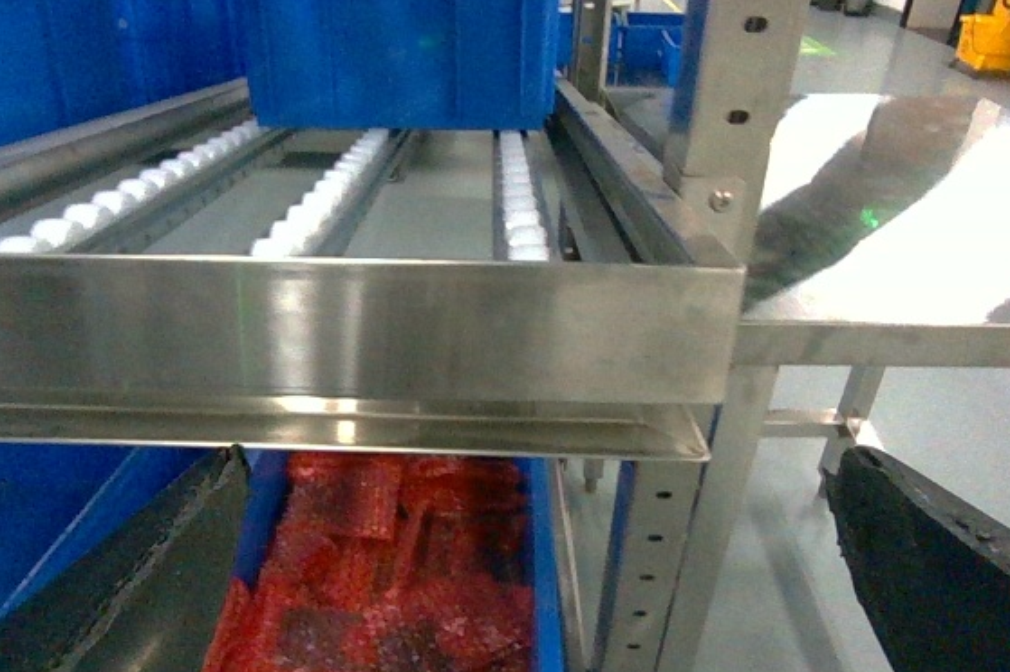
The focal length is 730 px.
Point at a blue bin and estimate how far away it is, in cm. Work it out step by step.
Pixel: (360, 42)
Edges: (247, 43), (556, 42)
Size in pixels = √((556 − 247)² + (43 − 42)²) = 309 px
Real size ≈ 31.5 cm
Distance from the camera = focal length × real size ÷ size in pixels = 730 × 31.5 ÷ 309 = 74.4 cm
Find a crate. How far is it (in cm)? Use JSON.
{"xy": [261, 517], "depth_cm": 84.2}
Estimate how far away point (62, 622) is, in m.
0.066
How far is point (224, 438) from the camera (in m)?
0.344
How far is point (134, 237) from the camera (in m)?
0.518
